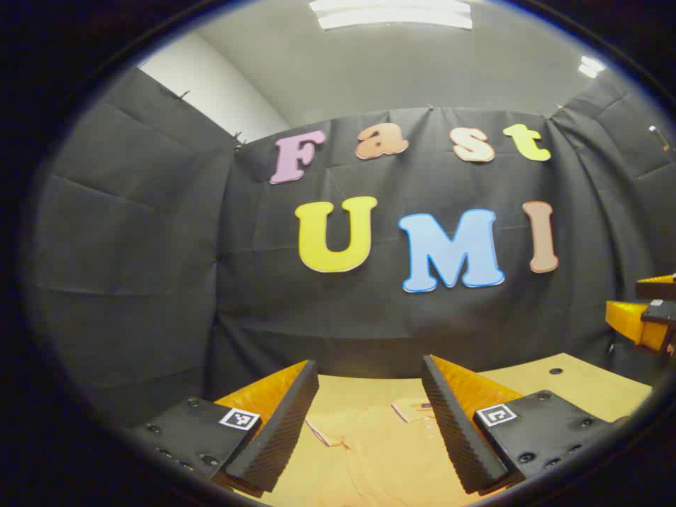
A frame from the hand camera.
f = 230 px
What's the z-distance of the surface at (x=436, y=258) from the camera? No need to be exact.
70 cm, roughly.

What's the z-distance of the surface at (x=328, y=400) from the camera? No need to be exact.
64 cm, roughly.

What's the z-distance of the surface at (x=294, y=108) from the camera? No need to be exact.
204 cm, roughly.

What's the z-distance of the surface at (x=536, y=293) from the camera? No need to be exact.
50 cm, roughly.

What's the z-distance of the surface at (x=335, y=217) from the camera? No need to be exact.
89 cm, roughly.

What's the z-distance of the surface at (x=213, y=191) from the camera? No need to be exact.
110 cm, roughly.

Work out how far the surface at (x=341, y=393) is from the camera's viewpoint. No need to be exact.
Estimated at 68 cm.

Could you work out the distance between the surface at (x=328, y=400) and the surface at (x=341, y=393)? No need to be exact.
It's about 6 cm.

